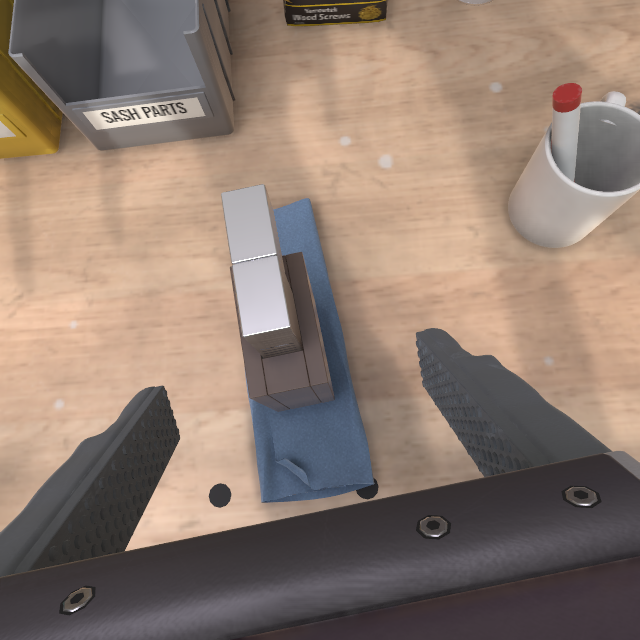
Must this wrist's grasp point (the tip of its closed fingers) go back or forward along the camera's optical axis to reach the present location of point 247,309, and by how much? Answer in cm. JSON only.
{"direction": "forward", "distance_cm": 6.0}

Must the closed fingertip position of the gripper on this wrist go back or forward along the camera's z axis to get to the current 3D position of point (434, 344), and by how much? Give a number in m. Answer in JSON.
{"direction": "back", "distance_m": 0.021}

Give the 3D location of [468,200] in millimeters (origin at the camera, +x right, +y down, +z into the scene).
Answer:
(139, -112, 434)

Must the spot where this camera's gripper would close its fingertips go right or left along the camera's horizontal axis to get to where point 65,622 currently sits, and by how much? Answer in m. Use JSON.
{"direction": "left", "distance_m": 0.024}

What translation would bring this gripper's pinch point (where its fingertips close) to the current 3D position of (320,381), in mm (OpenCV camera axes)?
(10, 12, 102)

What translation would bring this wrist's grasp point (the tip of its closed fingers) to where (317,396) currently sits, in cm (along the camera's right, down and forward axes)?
(0.8, 3.1, 16.3)

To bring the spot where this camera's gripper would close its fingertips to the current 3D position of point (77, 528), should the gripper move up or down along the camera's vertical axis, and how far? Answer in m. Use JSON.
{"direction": "down", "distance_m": 0.022}

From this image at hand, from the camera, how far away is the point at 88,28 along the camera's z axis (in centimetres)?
48.2

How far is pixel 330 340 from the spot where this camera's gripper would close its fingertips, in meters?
0.22

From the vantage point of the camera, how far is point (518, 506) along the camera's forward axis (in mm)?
64

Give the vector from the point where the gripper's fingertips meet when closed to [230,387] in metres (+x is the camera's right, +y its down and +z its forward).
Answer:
(-0.068, 0.032, 0.218)

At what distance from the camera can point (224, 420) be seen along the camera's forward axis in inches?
15.54

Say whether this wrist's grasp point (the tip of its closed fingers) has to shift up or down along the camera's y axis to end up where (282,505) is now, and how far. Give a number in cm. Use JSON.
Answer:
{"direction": "down", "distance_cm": 12.4}

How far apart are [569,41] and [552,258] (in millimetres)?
242

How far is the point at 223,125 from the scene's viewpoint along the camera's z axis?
45.4cm

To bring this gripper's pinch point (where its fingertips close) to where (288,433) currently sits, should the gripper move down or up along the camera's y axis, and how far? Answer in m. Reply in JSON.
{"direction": "down", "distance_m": 0.069}

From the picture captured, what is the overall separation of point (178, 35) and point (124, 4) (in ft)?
0.27

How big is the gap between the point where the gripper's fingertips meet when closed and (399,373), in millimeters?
226

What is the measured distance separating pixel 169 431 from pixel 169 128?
0.37 meters

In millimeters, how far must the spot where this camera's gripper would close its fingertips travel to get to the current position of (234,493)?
235
